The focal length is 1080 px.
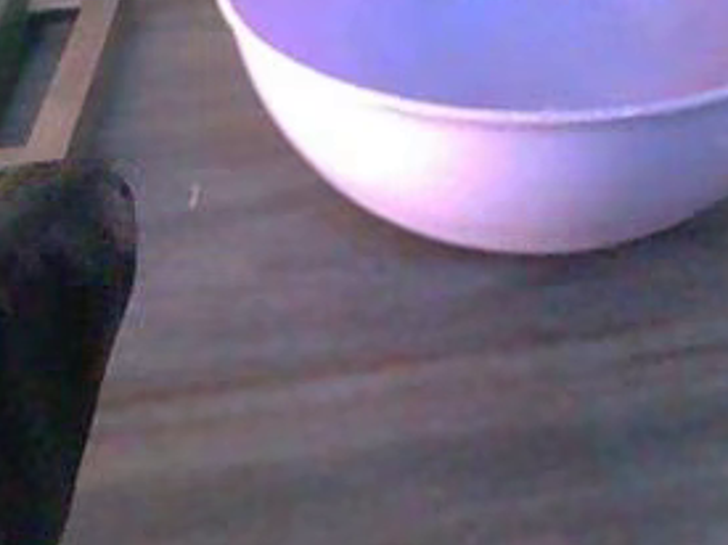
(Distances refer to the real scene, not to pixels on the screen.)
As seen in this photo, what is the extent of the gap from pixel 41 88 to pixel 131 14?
0.050 meters

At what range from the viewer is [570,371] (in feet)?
0.692

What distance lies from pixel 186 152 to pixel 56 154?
0.033 m

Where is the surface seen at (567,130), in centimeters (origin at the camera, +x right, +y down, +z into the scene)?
(3.4, -2.4, 17.6)

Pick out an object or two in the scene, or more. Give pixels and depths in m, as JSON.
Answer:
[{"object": "lilac bowl", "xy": [538, 27], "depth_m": 0.276}]

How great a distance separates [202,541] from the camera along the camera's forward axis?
19.0cm

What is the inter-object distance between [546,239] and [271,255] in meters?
0.067

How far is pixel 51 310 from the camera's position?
8.1 centimetres

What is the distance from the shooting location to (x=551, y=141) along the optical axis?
17.9 cm

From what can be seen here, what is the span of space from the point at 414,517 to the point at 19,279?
12.5 centimetres

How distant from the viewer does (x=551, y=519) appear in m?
0.187

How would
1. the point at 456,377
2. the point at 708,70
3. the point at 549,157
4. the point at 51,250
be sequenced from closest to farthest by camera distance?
the point at 51,250, the point at 549,157, the point at 456,377, the point at 708,70

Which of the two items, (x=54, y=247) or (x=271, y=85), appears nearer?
(x=54, y=247)

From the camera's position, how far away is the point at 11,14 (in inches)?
12.57

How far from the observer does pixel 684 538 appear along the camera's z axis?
0.598 ft

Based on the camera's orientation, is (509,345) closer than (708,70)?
Yes

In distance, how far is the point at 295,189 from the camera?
0.261 m

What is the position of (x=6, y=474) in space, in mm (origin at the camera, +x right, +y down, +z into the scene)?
(-24, 13, 74)
